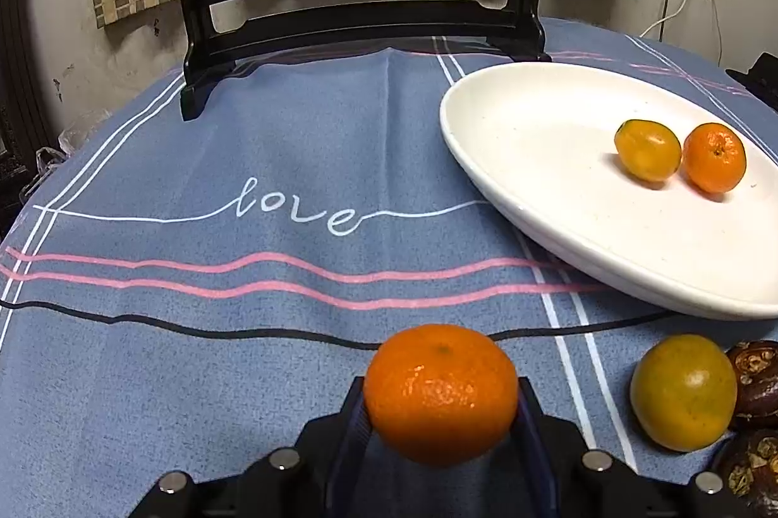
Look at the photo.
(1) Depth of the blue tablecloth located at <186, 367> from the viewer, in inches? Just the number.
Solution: 4.7
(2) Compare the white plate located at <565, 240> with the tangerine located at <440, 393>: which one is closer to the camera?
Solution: tangerine
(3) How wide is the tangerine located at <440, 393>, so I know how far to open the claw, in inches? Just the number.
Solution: 1.7
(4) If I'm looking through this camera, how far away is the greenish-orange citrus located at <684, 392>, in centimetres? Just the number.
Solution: 9.9
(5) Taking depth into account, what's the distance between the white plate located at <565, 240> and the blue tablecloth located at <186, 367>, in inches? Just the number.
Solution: 5.7
